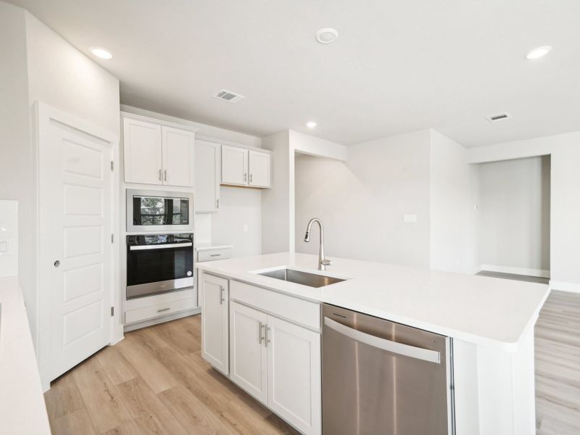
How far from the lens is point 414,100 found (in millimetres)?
3448

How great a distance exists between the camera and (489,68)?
2.68m

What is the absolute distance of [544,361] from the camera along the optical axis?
8.20 ft

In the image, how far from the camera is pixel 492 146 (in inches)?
219

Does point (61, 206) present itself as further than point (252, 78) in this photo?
No

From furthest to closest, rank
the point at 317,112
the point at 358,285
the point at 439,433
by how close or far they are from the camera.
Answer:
the point at 317,112, the point at 358,285, the point at 439,433

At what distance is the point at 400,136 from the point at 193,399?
4.59 m

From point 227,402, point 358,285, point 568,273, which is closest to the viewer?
point 358,285

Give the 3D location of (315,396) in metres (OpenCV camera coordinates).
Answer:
(0.14, 0.94, 1.54)

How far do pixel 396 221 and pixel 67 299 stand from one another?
14.5 feet

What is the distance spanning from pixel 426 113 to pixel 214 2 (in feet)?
9.92

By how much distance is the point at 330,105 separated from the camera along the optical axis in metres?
3.64

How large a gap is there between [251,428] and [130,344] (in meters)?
1.84

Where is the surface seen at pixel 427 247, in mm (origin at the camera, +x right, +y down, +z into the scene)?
(2158, 471, 4530)

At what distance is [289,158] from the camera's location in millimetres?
4649

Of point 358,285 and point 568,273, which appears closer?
point 358,285

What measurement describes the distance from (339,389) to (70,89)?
2939mm

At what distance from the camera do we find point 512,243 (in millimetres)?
6165

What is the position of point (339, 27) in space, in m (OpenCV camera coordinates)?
(0.37, -1.39, 2.15)

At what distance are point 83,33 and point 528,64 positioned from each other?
147 inches

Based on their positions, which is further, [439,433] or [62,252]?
[62,252]

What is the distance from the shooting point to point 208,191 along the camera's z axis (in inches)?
161

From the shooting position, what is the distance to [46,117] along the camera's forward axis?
222 cm
